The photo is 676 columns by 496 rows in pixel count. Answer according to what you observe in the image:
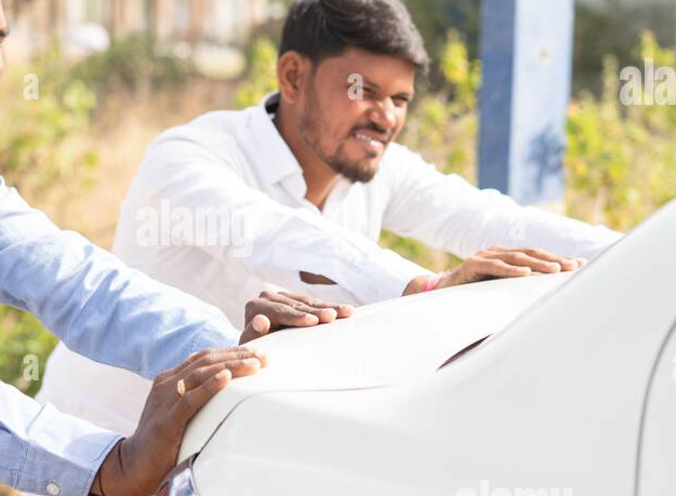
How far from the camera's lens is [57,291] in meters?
2.60

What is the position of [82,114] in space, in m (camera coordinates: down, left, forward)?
(-0.69, 1.30, 7.14)

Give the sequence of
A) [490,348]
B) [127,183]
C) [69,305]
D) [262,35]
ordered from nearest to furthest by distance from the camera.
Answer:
[490,348] < [69,305] < [127,183] < [262,35]

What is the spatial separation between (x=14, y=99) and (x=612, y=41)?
45.9ft

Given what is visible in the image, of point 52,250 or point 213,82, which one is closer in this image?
point 52,250

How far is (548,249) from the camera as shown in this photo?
3259 mm

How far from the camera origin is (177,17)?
29924 millimetres

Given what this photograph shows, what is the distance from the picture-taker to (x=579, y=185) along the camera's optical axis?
6.43 metres

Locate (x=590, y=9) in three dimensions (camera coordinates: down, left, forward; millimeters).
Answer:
(-3406, -3570, 20733)

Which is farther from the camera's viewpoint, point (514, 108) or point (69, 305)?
point (514, 108)

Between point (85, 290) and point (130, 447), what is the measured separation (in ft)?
2.28

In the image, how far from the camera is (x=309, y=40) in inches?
131

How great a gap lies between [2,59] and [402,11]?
125 centimetres

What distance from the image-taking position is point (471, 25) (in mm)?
18186

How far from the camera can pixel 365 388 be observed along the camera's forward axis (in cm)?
176

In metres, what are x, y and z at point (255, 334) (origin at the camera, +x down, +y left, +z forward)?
(0.14, 0.13, 2.30)

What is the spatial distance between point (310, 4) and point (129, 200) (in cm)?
69

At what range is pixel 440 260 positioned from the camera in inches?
227

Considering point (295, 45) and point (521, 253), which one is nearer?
point (521, 253)

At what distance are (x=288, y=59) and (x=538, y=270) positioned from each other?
1.05m

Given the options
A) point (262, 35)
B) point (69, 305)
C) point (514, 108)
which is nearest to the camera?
point (69, 305)

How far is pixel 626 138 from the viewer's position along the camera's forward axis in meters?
7.07

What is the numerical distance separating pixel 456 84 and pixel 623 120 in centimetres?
266
